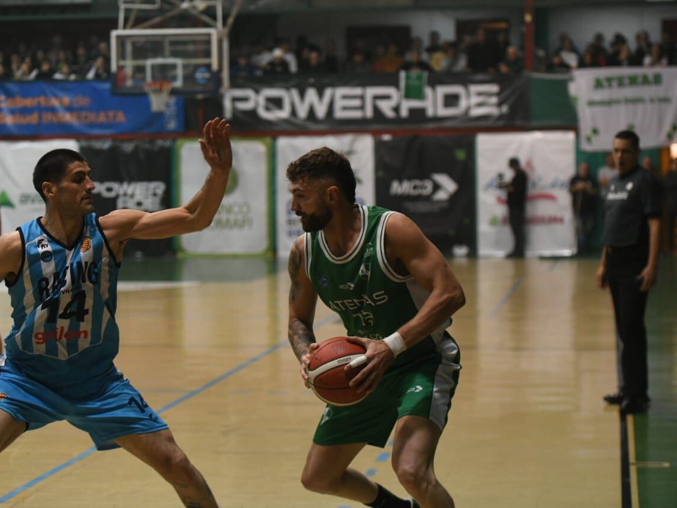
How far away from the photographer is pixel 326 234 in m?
4.31

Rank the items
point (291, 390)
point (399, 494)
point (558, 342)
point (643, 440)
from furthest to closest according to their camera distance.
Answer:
point (558, 342) → point (291, 390) → point (643, 440) → point (399, 494)

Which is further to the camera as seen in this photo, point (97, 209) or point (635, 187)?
point (97, 209)

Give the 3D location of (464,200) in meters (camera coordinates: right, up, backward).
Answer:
(2.68, 1.14, -21.60)

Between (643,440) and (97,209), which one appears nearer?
(643,440)

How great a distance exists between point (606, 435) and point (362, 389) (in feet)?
10.9

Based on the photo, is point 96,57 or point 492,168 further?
point 96,57

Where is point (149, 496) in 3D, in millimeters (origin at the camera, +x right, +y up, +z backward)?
(-1030, -1319, -5573)

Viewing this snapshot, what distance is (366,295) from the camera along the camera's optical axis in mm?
4237

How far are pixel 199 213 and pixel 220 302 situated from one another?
979 cm

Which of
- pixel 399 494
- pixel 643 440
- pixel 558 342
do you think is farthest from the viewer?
pixel 558 342

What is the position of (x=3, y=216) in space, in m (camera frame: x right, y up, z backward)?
(-7.31, 0.82, -22.37)

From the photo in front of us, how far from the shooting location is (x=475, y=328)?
11382 mm

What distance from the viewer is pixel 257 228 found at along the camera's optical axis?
72.8 feet

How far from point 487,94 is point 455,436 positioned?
15665 mm

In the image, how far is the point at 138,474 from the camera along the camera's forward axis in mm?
6013

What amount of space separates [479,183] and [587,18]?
7662mm

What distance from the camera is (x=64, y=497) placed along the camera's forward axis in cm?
555

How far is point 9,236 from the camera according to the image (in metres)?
4.33

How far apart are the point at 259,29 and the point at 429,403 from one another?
24028 mm

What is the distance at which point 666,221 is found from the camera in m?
20.9

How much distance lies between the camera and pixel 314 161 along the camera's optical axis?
410 cm

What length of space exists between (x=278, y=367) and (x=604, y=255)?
10.7 feet
